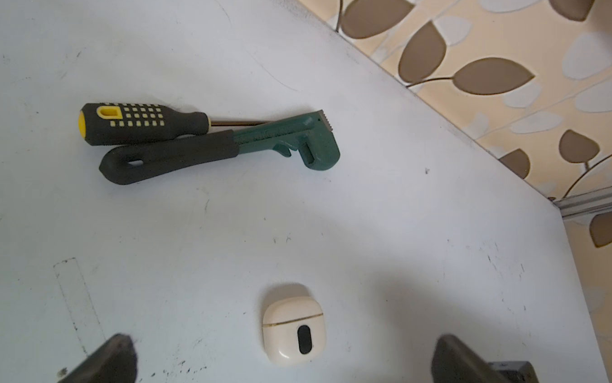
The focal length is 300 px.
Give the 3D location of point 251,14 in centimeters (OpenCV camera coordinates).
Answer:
(-6.7, -19.9, 35.5)

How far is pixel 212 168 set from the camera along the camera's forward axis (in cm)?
26.2

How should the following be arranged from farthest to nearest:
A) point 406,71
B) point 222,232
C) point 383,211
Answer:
point 406,71
point 383,211
point 222,232

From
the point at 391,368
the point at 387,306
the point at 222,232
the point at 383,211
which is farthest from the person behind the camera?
the point at 383,211

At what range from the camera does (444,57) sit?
1.628 feet

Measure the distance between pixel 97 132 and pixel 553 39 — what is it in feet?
1.901

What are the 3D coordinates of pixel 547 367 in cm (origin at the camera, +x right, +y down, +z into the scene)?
(34.5, 23.5, 47.2)

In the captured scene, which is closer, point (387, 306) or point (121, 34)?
point (121, 34)

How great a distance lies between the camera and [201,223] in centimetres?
24.1

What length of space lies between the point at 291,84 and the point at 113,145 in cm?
20.7

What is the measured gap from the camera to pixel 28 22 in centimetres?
21.1

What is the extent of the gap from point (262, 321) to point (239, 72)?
0.751 feet

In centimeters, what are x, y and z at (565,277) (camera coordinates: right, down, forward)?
(48.5, 15.0, 61.2)

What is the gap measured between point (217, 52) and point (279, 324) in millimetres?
251

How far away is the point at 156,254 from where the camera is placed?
0.215m

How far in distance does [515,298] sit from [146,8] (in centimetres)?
59.9

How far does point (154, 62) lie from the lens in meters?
0.261

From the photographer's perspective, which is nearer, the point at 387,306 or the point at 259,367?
the point at 259,367

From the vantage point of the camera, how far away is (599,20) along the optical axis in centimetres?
42.4

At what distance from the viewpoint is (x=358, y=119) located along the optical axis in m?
0.409

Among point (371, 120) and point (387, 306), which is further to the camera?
point (371, 120)

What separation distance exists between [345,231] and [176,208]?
0.175m

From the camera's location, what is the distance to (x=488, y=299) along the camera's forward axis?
0.442m
